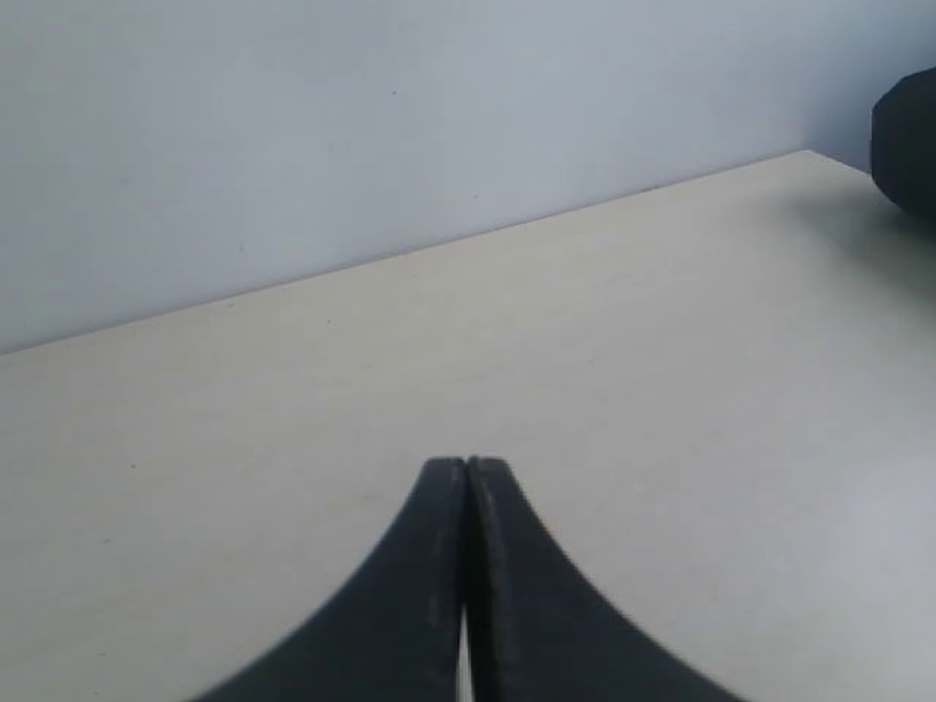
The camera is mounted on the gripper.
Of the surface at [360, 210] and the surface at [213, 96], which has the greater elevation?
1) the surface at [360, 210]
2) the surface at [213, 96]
2)
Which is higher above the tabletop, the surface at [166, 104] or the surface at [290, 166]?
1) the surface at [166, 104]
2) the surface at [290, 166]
1)
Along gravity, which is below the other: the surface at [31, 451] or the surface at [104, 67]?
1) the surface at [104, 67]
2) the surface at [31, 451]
2)
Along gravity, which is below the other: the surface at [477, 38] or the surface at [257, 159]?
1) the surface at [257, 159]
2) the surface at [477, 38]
1)
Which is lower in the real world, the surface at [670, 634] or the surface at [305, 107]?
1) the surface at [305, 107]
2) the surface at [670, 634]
2)
